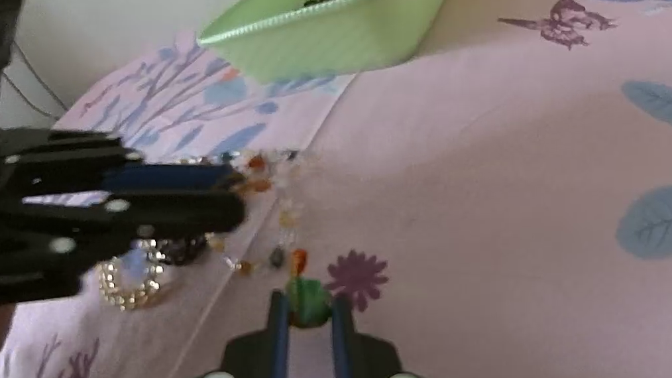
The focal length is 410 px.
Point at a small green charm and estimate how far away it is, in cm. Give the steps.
Position in the image: (309, 302)
Edges: (308, 278), (308, 327)
Size in the image = 327 − 278 = 49 px
Physical size ≈ 1.5 cm
Depth = focal length × physical size ÷ size in the image = 410 × 1.5 ÷ 49 = 12.6 cm
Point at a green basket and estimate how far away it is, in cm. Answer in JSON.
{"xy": [268, 35], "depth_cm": 23.8}
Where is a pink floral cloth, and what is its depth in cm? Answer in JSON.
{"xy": [578, 209], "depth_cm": 12.0}
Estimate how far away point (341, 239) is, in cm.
16.4
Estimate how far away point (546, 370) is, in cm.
9.5
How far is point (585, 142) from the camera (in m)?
0.13
